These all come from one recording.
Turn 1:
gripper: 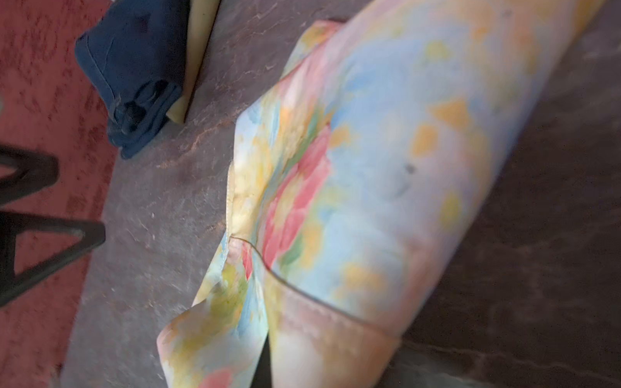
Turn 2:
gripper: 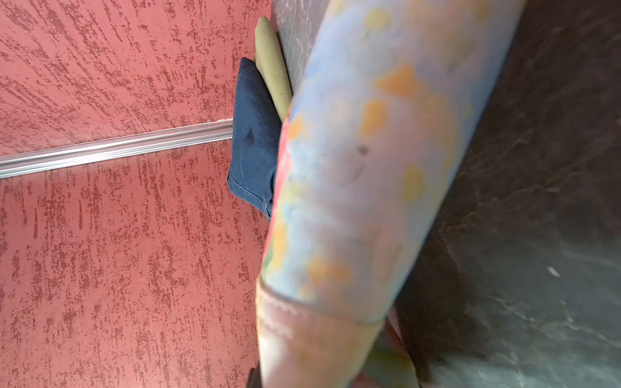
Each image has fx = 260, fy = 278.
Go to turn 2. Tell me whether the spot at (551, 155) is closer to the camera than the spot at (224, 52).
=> yep
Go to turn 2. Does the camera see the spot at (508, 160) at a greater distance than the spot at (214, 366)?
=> nope
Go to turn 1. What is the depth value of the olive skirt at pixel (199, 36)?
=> approx. 12.1 inches
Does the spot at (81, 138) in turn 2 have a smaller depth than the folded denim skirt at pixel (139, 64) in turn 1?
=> nope
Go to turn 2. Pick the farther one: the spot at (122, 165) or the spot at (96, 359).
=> the spot at (122, 165)
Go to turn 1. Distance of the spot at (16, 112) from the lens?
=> approx. 15.8 inches
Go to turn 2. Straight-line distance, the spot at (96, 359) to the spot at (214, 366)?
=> approx. 9.2 inches
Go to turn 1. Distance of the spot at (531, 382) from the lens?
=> approx. 4.2 inches
